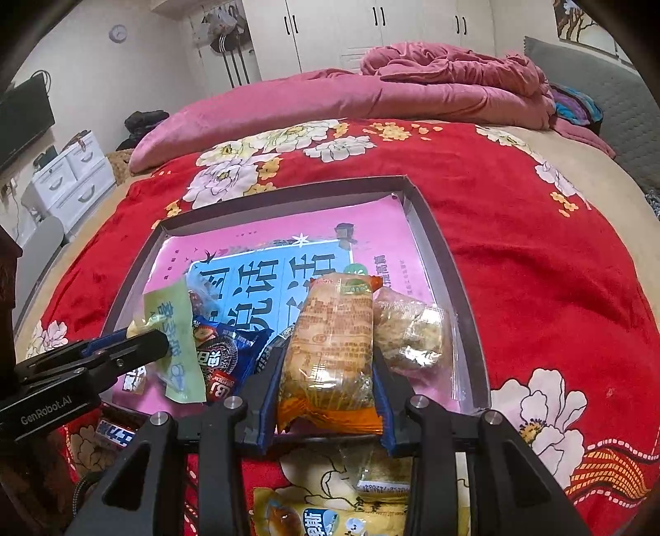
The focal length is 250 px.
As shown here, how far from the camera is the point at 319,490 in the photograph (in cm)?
11.1

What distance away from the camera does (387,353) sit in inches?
5.13

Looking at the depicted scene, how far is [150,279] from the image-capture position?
24.0 cm

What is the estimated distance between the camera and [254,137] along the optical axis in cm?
45.5

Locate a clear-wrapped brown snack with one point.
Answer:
(408, 330)

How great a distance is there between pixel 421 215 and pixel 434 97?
19.34 inches

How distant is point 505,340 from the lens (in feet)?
0.471

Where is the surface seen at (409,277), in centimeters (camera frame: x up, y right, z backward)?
(0.9, 6.4, -19.1)

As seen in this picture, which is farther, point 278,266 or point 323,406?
point 278,266

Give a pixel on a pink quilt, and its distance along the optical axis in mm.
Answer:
(351, 95), 463 mm

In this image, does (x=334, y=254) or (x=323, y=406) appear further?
(x=334, y=254)

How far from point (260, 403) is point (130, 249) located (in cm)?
35.3

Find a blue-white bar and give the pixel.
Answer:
(116,437)

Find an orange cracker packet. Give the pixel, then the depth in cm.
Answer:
[330, 351], 10.7 cm

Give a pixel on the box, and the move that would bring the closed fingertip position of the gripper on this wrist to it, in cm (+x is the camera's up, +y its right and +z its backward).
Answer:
(446,256), offset (6.0, 8.5, -3.9)

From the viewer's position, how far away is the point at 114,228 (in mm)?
352

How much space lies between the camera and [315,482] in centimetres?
11.5

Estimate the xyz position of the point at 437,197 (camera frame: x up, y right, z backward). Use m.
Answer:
(0.097, 0.117, -0.239)

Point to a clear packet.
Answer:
(380,474)

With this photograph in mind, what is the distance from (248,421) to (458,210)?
0.822ft

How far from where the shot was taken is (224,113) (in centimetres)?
48.5

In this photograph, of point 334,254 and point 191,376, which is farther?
point 334,254

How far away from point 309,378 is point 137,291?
241 millimetres
